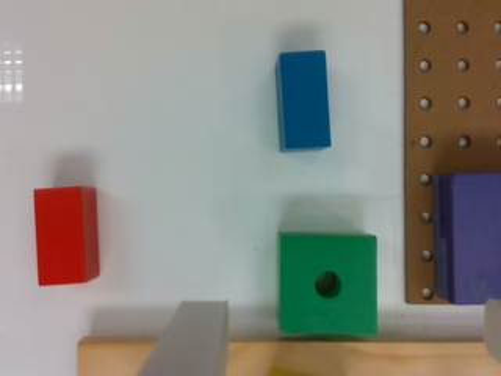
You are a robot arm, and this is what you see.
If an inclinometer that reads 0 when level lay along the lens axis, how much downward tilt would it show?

90 degrees

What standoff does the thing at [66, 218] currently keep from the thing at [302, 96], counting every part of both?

12.4 cm

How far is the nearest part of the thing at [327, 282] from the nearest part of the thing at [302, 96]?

5.1 cm

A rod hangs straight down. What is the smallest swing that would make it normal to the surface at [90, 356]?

2 degrees

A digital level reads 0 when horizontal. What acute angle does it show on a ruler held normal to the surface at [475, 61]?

89 degrees

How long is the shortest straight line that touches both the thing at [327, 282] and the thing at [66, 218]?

11.8 cm

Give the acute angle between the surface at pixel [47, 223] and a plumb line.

89 degrees

